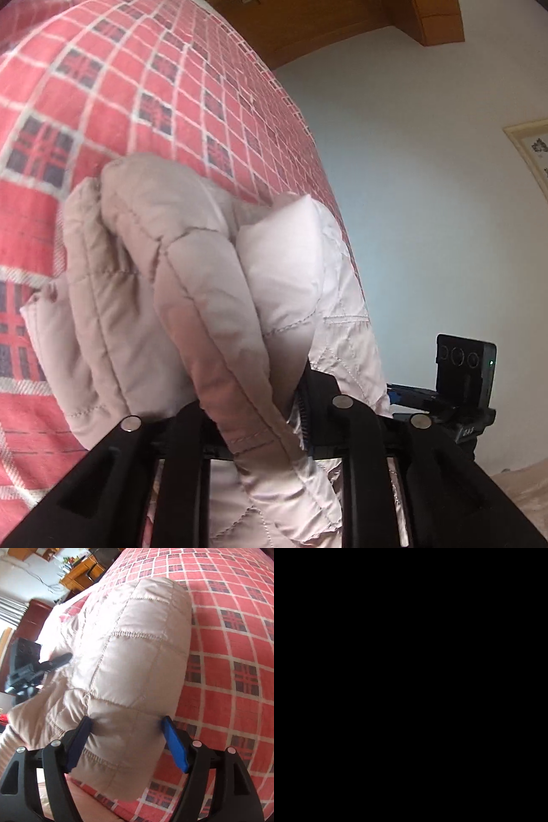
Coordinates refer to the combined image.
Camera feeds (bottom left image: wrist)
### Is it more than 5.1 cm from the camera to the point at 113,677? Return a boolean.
true

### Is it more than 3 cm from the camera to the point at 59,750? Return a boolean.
true

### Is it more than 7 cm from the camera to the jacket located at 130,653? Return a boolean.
true

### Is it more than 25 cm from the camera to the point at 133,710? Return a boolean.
false

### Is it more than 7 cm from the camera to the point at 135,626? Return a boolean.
true

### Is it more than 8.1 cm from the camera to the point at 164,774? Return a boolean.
true

